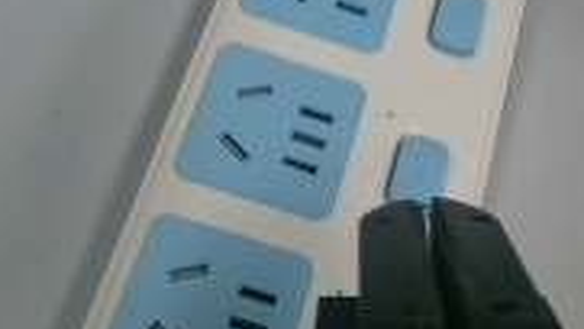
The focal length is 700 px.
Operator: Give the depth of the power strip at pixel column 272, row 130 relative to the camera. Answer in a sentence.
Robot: It's 15.4 centimeters away.
